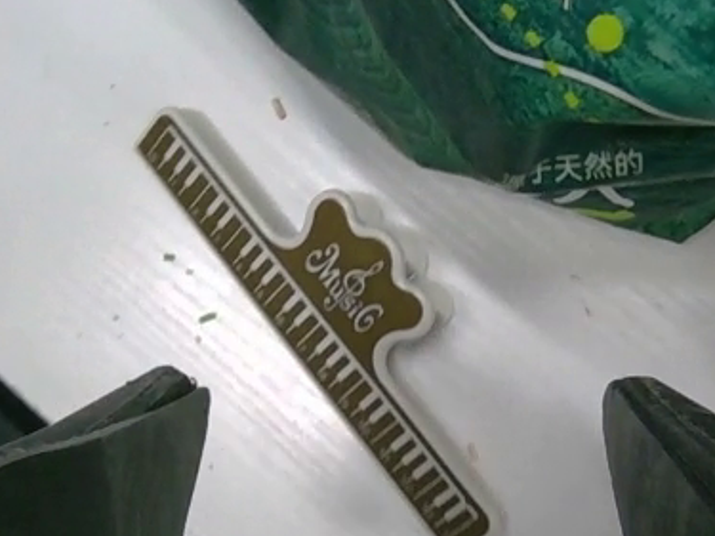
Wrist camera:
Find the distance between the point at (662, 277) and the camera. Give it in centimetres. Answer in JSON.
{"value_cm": 21.4}

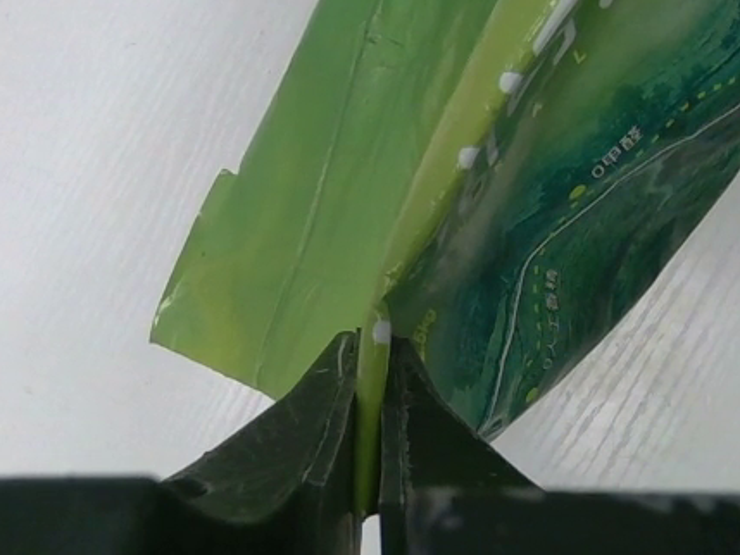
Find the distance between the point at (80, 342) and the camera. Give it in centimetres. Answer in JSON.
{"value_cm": 32.7}

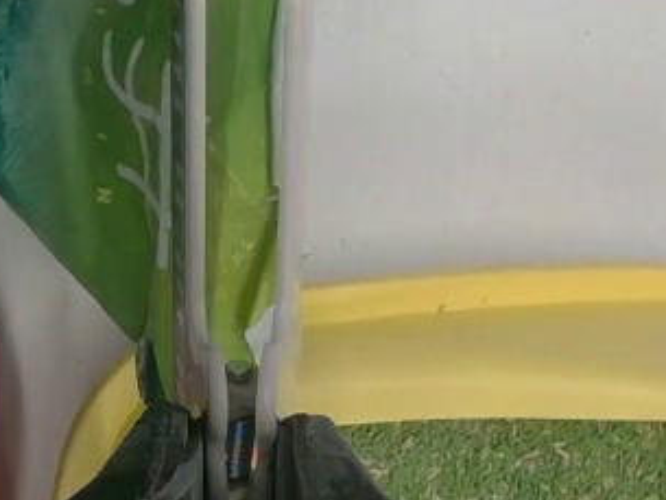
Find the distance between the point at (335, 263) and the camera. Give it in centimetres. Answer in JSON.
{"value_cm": 39.5}

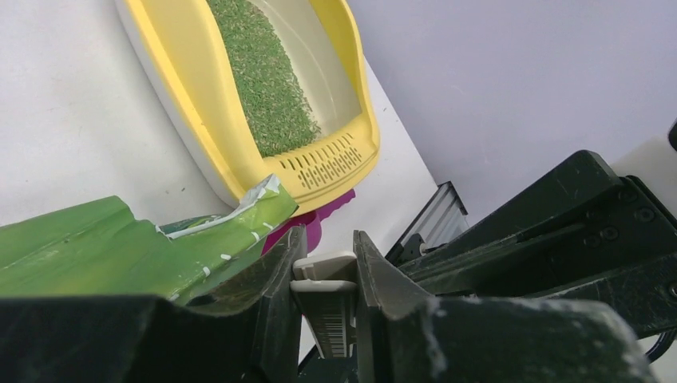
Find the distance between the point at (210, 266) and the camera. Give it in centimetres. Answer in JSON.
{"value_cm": 20.3}

